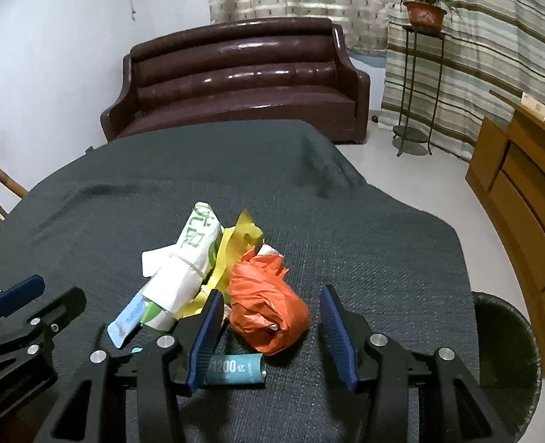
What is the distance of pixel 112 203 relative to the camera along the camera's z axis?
246 millimetres

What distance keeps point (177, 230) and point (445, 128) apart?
1975 mm

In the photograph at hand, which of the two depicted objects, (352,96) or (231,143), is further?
(352,96)

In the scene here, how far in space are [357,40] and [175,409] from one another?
7.407 feet

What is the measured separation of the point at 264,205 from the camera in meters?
0.216

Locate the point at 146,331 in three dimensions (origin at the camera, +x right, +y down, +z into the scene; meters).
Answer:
(-0.086, 0.073, 0.134)

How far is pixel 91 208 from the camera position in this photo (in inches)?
9.70

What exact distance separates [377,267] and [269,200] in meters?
0.112

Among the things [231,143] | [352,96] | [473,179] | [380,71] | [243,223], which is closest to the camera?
[243,223]

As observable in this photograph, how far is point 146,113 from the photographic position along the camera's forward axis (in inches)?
61.19

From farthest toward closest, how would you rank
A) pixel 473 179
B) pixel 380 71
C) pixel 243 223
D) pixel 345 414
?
pixel 380 71, pixel 473 179, pixel 243 223, pixel 345 414

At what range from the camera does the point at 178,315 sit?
124 mm

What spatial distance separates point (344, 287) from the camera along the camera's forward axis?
0.488 feet

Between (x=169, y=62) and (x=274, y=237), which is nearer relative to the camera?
(x=274, y=237)

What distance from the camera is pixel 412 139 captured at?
4.620 ft

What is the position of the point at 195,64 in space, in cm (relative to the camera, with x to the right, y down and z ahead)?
(-60.8, -127.6, 156.4)

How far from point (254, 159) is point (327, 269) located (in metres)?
0.213

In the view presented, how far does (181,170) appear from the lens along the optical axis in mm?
316

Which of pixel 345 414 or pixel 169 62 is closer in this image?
pixel 345 414

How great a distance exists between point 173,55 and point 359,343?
2.178 metres

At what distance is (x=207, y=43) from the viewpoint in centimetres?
151.0

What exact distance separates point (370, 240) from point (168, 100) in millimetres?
1969

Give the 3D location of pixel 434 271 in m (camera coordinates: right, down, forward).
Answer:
(0.121, 0.036, 0.147)
